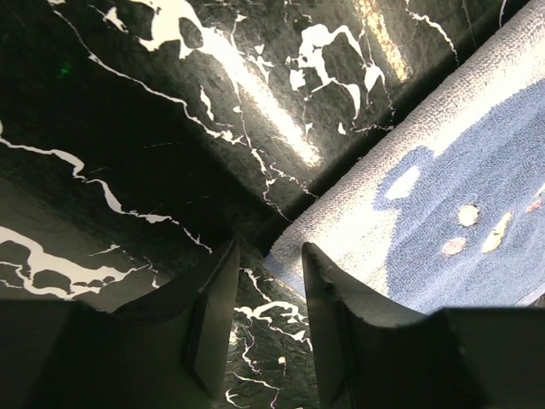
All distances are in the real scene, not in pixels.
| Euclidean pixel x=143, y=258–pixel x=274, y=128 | 7.7 centimetres |
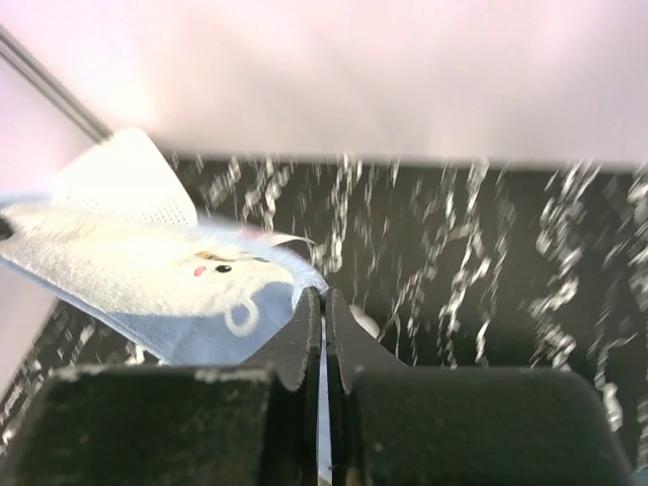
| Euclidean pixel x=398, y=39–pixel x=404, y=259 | 29.7 centimetres |
